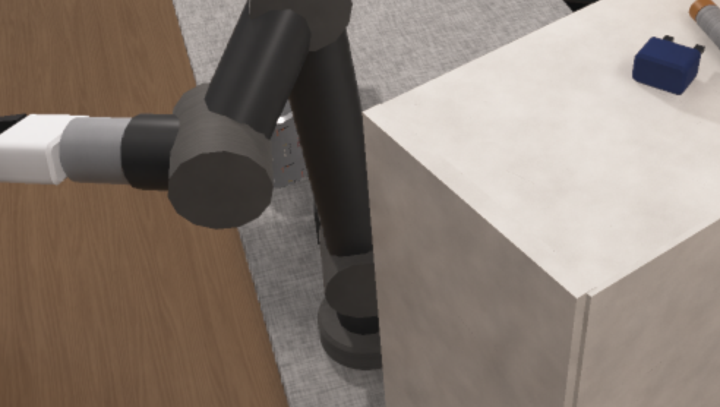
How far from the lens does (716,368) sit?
73.5cm

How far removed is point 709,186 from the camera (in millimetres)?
622

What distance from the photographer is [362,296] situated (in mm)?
992

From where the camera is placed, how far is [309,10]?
0.764 meters

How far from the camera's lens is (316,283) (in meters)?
1.155

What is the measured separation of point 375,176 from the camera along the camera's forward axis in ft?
2.379

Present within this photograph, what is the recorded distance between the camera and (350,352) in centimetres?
104.2

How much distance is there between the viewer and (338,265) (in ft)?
3.181

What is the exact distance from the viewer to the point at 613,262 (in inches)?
22.93
